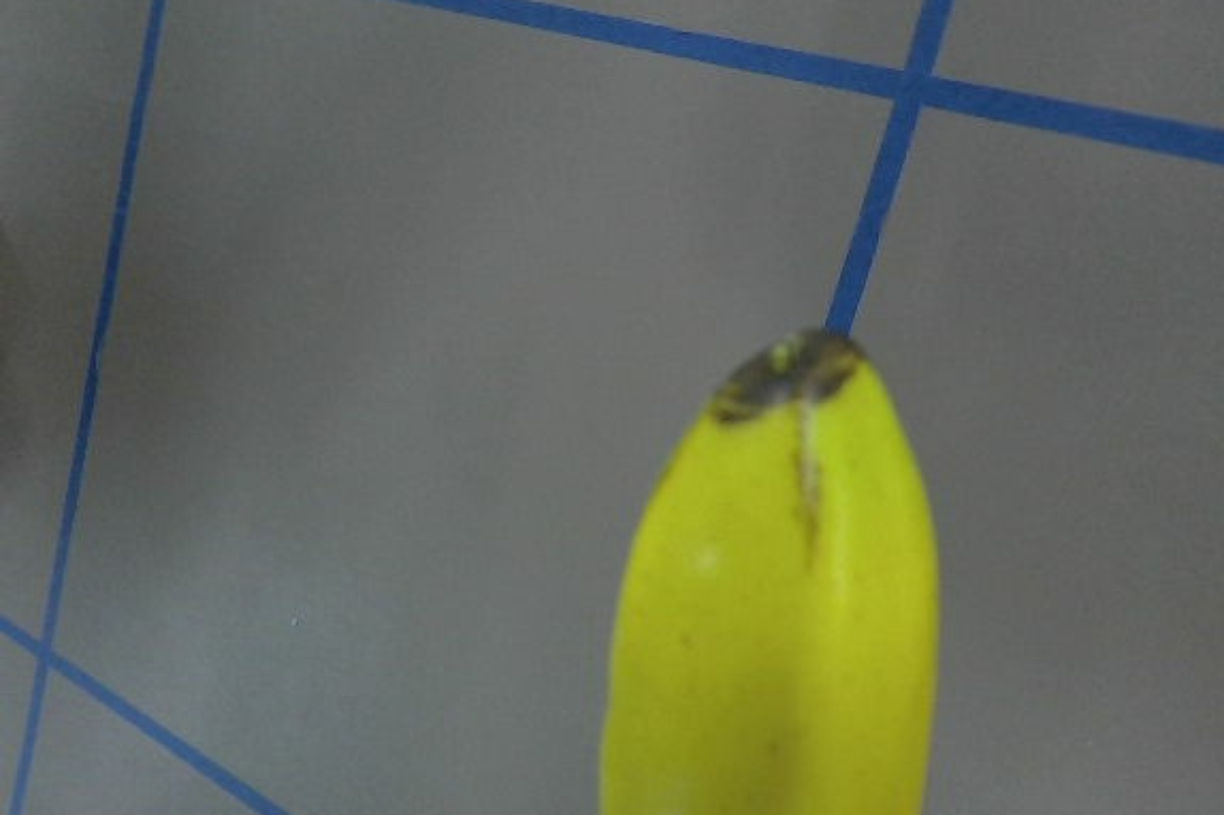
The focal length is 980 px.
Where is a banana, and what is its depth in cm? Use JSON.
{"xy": [775, 647], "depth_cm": 10.8}
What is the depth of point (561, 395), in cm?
41.0
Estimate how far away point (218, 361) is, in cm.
50.0
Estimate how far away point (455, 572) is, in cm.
44.0
